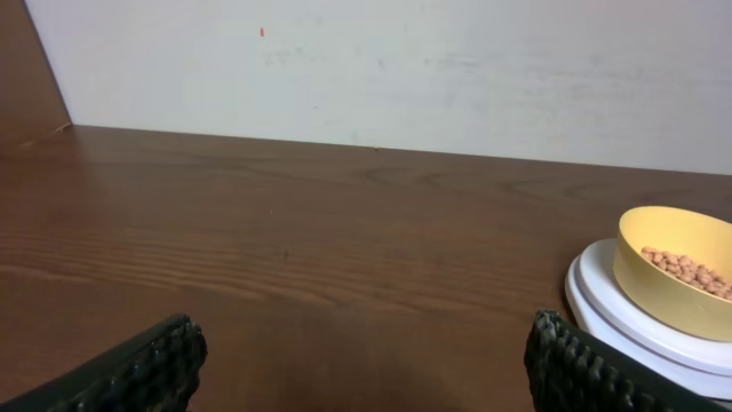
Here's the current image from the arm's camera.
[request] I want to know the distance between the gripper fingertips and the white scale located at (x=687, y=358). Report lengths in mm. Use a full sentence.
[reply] The gap from the gripper tips to the white scale located at (x=687, y=358) is around 285 mm.
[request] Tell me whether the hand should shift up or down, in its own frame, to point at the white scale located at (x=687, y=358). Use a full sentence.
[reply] To aim directly at the white scale located at (x=687, y=358), the end effector must shift, in its own frame, down.
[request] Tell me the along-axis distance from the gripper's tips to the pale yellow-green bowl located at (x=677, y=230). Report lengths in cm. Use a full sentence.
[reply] The approach-axis offset between the TCP and the pale yellow-green bowl located at (x=677, y=230) is 21.4 cm.
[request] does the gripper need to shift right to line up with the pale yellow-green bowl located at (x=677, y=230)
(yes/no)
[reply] yes
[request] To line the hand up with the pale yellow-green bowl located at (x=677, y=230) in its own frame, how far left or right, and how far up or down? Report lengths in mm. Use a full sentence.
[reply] Aligning the claw with the pale yellow-green bowl located at (x=677, y=230) in the tool frame takes 274 mm right and 90 mm down.
